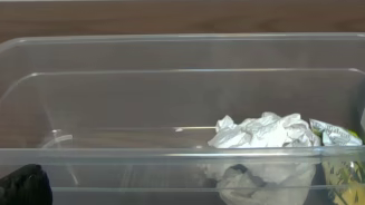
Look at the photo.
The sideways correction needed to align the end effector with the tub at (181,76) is 3.1 cm left.
